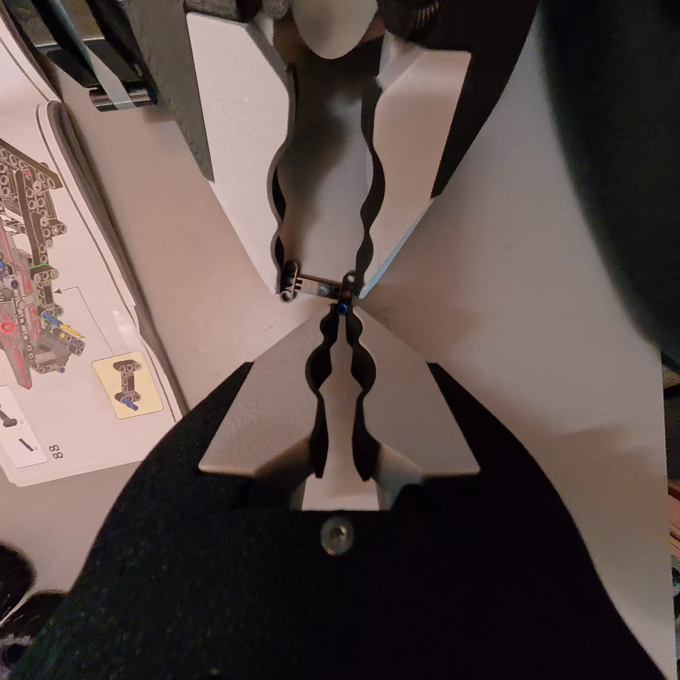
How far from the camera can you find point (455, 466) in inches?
2.58

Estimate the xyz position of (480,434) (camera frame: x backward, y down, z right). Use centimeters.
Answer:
(-7.2, 2.4, 3.6)

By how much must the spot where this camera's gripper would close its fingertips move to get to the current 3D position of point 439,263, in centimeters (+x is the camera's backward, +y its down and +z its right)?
(-0.8, -2.9, 5.6)

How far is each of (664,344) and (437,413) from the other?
17.6 centimetres

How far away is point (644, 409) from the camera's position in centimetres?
18.1

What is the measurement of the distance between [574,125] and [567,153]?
1.2 cm

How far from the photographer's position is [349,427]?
183 millimetres

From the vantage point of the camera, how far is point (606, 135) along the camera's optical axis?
0.132 metres

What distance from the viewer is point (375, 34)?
0.338 ft

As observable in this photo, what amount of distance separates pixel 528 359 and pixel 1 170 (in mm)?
293

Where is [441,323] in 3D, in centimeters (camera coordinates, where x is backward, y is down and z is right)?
(-16.8, -1.0, 6.0)

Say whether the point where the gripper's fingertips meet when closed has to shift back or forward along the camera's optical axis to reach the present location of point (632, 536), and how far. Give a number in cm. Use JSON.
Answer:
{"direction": "forward", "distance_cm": 5.0}

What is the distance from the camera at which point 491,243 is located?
0.158m

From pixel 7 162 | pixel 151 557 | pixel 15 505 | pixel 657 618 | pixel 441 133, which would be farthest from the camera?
pixel 657 618

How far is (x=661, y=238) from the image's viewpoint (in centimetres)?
13.1

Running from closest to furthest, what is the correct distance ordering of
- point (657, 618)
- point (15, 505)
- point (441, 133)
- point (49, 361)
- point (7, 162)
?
point (441, 133)
point (7, 162)
point (49, 361)
point (15, 505)
point (657, 618)

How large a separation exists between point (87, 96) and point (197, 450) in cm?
18.7

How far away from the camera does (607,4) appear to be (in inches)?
4.47

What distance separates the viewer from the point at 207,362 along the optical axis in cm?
17.3

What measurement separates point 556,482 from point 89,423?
12.06 inches

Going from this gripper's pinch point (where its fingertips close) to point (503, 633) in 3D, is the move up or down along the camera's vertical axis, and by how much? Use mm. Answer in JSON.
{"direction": "down", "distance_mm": 56}

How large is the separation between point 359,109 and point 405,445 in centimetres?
15.9

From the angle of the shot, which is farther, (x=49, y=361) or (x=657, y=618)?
(x=657, y=618)

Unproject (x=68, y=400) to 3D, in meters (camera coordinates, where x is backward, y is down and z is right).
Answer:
(-0.174, 0.037, -0.166)

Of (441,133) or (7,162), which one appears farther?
(7,162)

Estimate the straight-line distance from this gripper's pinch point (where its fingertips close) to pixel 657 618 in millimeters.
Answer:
341

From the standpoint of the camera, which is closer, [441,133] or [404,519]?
[404,519]
